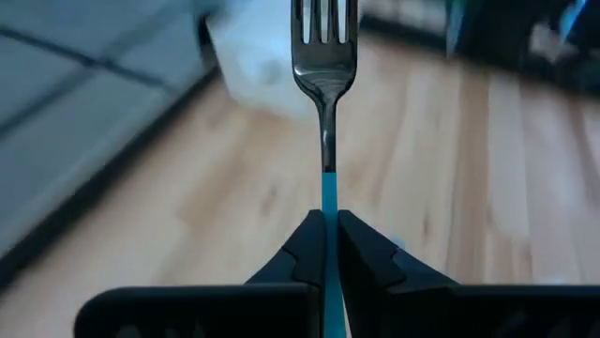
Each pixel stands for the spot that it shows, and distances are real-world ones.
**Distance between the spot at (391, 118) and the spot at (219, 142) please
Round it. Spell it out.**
twenty-one centimetres

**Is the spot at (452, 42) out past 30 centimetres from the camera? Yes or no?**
yes

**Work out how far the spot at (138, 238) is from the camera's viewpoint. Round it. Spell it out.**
twenty-seven centimetres

